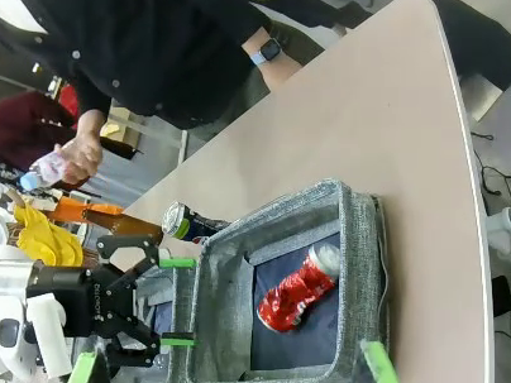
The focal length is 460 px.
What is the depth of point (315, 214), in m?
0.547
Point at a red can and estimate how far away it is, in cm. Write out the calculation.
Pixel: (285, 303)
Endpoints: (290, 275), (315, 300)
Size in the image = √((315 − 290)² + (300 − 275)²) = 35 px
Physical size ≈ 4.3 cm
Distance from the camera = focal length × physical size ÷ size in the image = 460 × 4.3 ÷ 35 = 56.5 cm
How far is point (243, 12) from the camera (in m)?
0.770
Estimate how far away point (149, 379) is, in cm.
86.6
